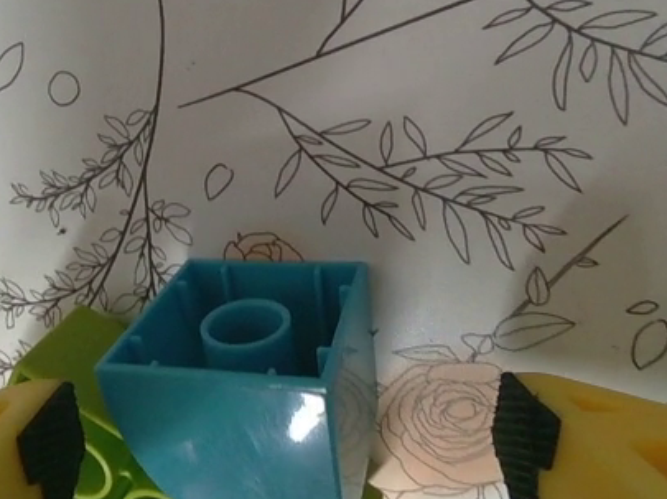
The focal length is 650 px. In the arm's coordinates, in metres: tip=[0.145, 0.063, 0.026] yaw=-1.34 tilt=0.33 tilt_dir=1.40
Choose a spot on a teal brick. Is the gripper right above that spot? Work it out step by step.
Teal brick: at (242, 401)
Going straight down, the gripper lands at: (288, 405)
Gap right in the picture ≈ -0.002 m
Gap up in the picture ≈ 0.010 m
Picture right, in the arm's axes = (cos(yaw), sin(yaw)) = (cos(-1.34), sin(-1.34)) = (0.229, -0.973)
Picture up, in the arm's axes = (-sin(yaw), cos(yaw)) = (0.973, 0.229)
Move = gap right × picture right + gap up × picture up = -0.002 × (0.229, -0.973) + 0.010 × (0.973, 0.229) = (0.009, 0.004) m
Target = tip + move = (0.145, 0.063) + (0.009, 0.004) = (0.154, 0.067) m
Length of the move = √(0.009² + 0.004²) = 0.010 m
Lined up (within 0.02 m)? 0.010 < 0.02, so yes
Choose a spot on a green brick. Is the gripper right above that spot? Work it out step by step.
Green brick: at (99, 478)
Going straight down, the gripper lands at: (288, 405)
Gap right in the picture ≈ -0.033 m
Gap up in the picture ≈ -0.021 m
Picture right, in the arm's axes = (cos(yaw), sin(yaw)) = (cos(-1.34), sin(-1.34)) = (0.229, -0.973)
Picture up, in the arm's axes = (-sin(yaw), cos(yaw)) = (0.973, 0.229)
Move = gap right × picture right + gap up × picture up = -0.033 × (0.229, -0.973) + (-0.021) × (0.973, 0.229) = (-0.028, 0.027) m
Target = tip + move = (0.145, 0.063) + (-0.028, 0.027) = (0.117, 0.090) m
Length of the move = √((-0.028)² + 0.027²) = 0.039 m
Lined up (within 0.02 m)? 0.039 ≥ 0.02, so no
